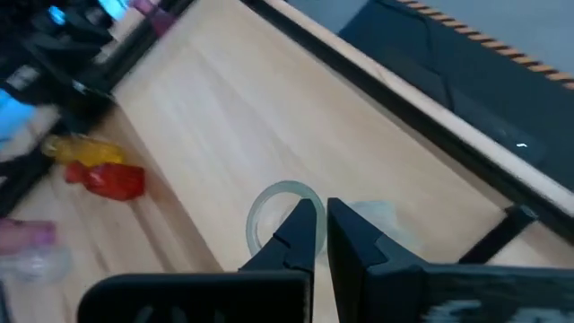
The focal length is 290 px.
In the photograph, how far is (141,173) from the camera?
51.5cm

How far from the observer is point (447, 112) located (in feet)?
1.186

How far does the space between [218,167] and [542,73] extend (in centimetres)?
135.2

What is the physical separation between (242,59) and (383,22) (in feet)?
4.286

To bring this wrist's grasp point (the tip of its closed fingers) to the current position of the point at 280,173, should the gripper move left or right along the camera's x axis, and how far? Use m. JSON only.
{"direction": "left", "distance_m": 0.022}

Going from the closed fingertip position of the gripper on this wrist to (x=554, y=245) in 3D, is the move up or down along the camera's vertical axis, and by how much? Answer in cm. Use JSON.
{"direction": "down", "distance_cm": 6.9}

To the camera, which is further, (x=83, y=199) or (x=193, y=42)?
(x=83, y=199)

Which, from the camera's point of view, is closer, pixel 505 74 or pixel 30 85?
pixel 30 85

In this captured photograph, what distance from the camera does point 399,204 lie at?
0.734 ft

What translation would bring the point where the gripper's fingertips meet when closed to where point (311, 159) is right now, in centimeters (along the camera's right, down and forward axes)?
(0.6, -2.0, 15.0)

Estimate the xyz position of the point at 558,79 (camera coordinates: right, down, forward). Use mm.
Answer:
(991, -306, 1078)

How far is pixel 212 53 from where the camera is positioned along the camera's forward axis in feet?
1.103

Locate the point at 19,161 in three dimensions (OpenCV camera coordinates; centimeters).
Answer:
(-54.1, -0.1, 56.9)

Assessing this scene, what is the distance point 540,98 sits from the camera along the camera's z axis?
3.539 ft

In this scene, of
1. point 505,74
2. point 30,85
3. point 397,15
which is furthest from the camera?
point 397,15

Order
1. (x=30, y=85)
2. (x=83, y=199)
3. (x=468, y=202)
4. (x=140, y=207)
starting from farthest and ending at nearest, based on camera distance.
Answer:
(x=83, y=199) → (x=140, y=207) → (x=30, y=85) → (x=468, y=202)

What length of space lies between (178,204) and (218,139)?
0.758ft

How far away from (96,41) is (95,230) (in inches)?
12.96

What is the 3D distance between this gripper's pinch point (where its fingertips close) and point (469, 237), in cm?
15.0

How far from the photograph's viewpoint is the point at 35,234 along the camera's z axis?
1.740 feet

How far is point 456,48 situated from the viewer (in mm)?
1233

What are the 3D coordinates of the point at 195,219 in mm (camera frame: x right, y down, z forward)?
(-95, 57, 286)

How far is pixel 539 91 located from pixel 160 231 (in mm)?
1354

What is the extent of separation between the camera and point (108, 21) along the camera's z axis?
0.448 metres

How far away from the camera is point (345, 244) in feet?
0.240

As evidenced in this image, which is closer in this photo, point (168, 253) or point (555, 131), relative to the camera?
point (168, 253)

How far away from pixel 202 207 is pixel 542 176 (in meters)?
0.361
